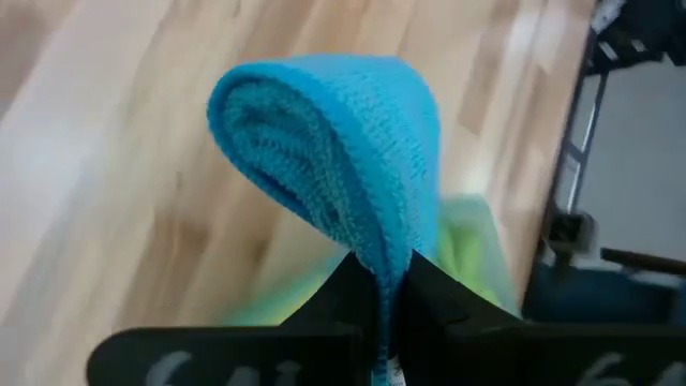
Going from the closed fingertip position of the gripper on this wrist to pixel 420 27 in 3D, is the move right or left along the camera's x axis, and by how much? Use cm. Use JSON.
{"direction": "right", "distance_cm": 6.3}

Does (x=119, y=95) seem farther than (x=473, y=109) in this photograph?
No

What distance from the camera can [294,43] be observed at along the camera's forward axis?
27.6 cm

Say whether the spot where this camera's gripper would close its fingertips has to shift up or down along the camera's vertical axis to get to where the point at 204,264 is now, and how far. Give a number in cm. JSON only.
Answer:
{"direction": "down", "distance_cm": 2.8}

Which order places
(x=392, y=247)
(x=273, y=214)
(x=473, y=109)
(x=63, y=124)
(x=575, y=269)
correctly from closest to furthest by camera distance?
(x=392, y=247)
(x=63, y=124)
(x=273, y=214)
(x=473, y=109)
(x=575, y=269)

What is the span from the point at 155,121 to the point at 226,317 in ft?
0.474

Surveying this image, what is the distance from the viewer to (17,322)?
0.639 feet

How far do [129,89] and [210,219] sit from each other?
0.322ft

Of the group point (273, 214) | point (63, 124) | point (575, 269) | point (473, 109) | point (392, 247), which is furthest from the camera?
point (575, 269)

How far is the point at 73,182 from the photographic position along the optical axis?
20.7 centimetres

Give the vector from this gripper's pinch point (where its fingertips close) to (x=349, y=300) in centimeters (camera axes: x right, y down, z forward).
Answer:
(-0.9, 0.1, -4.3)

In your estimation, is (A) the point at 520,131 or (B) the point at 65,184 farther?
(A) the point at 520,131

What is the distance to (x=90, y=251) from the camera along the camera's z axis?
0.692 ft

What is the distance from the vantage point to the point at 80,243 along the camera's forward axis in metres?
0.208

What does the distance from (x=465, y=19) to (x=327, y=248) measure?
0.286m

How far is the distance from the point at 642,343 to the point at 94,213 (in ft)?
0.840

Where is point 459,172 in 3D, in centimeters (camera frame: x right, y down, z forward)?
(11.9, -2.6, 36.6)

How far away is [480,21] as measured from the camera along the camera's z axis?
15.07 inches

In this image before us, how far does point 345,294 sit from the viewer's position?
0.227 ft

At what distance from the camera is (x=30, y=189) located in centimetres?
19.7

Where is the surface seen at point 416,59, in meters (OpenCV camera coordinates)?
(0.068, -0.134, 0.337)

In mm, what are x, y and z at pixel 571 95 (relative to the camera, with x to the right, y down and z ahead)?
(310, -138, 472)

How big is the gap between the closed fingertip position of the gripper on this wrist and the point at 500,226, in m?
0.333

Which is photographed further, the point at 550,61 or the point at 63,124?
the point at 550,61

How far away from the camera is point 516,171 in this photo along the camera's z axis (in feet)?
1.353

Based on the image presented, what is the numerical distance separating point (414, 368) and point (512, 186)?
38.6cm
